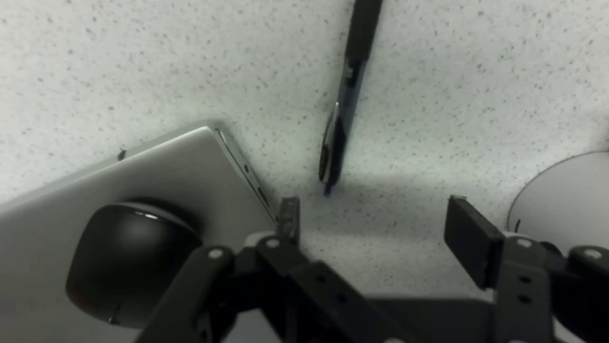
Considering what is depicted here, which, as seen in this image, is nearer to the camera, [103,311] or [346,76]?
[346,76]

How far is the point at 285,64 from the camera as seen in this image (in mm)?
172

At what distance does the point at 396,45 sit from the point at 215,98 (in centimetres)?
9.4

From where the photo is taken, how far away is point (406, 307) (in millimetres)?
93

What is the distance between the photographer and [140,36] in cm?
16.6

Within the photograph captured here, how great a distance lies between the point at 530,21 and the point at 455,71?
3.7 centimetres

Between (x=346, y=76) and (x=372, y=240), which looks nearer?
(x=346, y=76)

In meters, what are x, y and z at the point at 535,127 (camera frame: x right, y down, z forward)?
(0.124, -0.025, 0.189)

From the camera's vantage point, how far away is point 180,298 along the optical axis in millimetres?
93

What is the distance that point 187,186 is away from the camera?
186mm

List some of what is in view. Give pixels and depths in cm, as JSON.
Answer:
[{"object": "pen", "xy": [339, 128], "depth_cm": 18.8}]

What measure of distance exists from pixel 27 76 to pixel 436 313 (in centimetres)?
21.2

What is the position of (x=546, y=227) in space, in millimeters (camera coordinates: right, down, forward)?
(129, 29, 188)

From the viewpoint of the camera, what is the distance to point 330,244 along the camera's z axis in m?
0.238

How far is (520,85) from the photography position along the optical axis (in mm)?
177

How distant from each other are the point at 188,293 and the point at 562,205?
191 millimetres

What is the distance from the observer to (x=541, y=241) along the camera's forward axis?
19.0 cm
